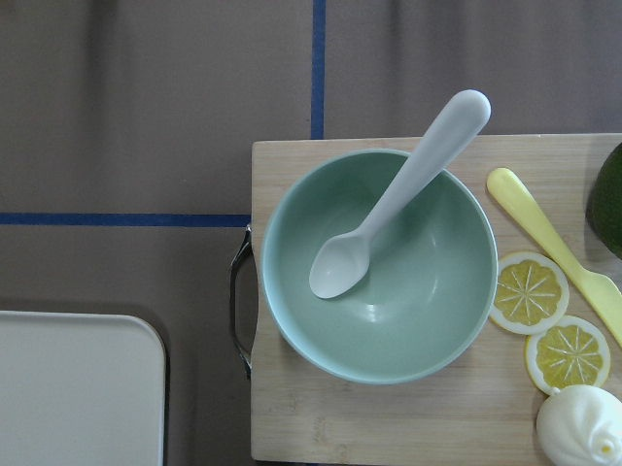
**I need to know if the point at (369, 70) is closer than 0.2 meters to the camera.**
no

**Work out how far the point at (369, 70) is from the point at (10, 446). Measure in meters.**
0.419 meters

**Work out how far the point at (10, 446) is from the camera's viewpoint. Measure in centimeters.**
36.3 centimeters

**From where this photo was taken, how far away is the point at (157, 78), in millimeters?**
366 millimeters

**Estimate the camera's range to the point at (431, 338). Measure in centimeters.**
27.2 centimeters

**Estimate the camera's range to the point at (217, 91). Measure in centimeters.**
36.1 centimeters

